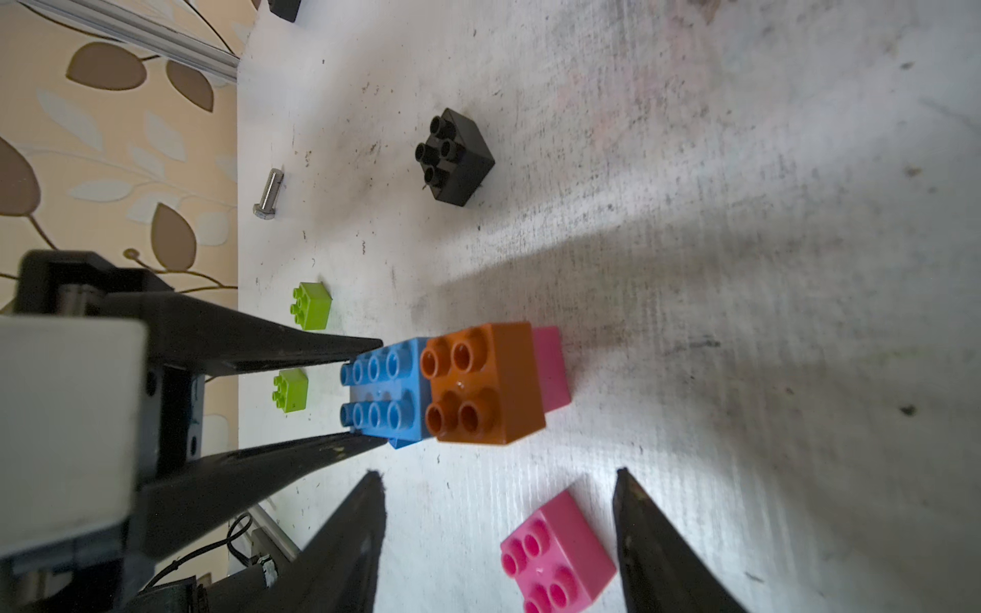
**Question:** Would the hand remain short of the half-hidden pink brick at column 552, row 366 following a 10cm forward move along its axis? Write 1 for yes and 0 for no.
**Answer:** 0

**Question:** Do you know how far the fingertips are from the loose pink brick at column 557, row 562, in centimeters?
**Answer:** Around 5.3cm to the loose pink brick at column 557, row 562.

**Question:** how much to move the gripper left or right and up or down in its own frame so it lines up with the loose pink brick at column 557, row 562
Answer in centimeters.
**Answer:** Shift 2.0cm to the right and 4.8cm down.

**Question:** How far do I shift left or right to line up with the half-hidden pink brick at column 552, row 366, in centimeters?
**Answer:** Should be 2.1cm to the right.

